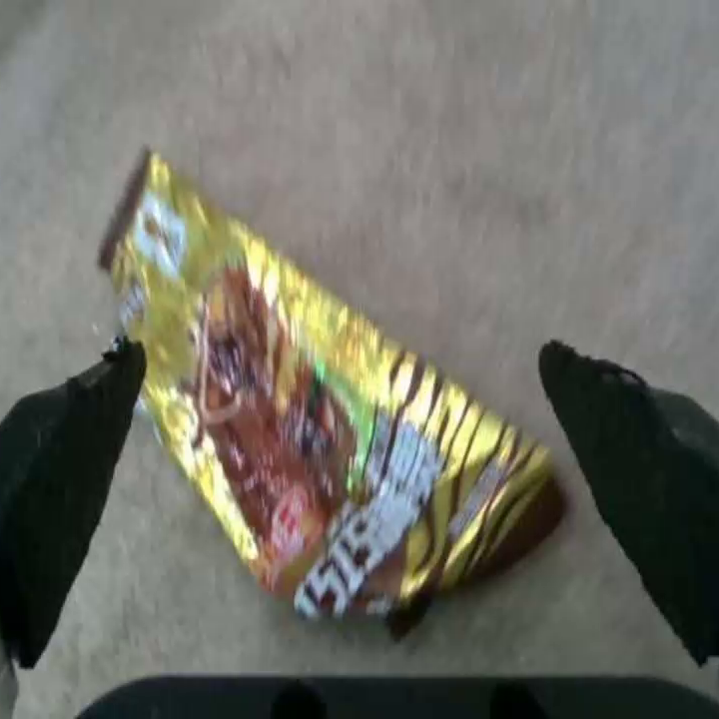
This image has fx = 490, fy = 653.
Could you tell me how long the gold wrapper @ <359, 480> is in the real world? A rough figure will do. 17 cm
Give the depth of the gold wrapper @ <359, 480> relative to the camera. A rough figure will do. 15 cm
